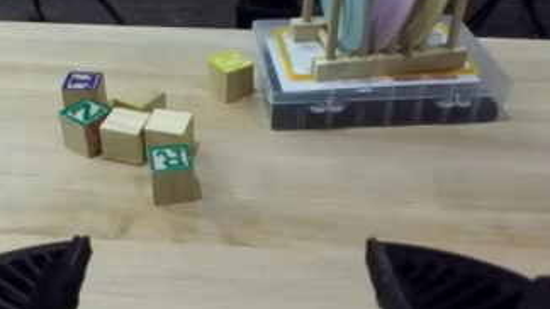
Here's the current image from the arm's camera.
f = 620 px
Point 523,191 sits 46.3 centimetres from the camera.
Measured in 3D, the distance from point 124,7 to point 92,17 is 20.4 centimetres.
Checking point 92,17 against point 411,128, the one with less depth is point 411,128.
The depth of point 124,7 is 280.8 centimetres.
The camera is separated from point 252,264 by 38.8 centimetres.
